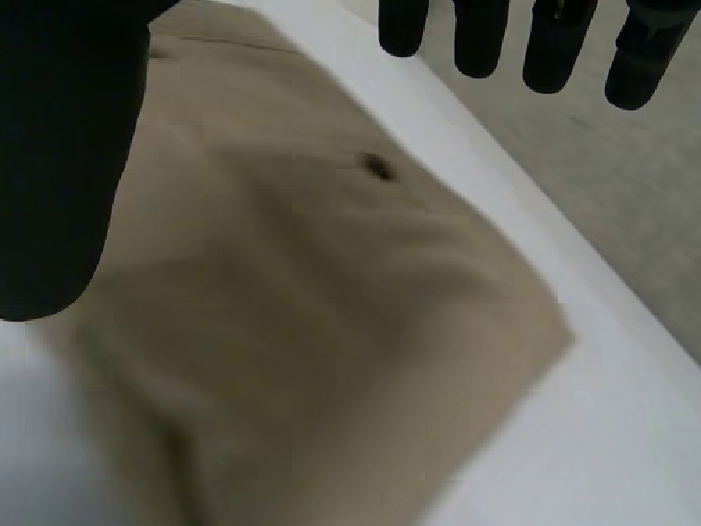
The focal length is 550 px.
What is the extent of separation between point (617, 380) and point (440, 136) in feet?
1.085

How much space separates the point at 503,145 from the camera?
0.817 meters

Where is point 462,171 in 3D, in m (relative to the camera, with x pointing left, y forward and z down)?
(-0.115, 0.557, -0.094)

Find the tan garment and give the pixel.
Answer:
[311, 351]

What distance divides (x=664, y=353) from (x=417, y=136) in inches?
13.41

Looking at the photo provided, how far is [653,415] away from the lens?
39.4 centimetres

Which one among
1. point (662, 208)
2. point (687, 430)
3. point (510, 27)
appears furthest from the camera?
point (510, 27)

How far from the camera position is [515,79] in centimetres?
80.9

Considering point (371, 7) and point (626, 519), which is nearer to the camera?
point (626, 519)

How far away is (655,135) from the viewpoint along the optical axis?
0.670 m

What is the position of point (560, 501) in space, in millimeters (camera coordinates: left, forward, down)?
(-97, 246, 111)

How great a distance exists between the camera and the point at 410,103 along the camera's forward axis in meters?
0.632

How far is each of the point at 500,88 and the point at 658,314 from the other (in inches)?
15.80

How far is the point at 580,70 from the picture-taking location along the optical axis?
740 millimetres

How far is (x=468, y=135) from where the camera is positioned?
71.5cm

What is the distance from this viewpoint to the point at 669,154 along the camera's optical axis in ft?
2.157

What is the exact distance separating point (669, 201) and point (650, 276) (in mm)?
95

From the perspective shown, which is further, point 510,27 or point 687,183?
point 510,27
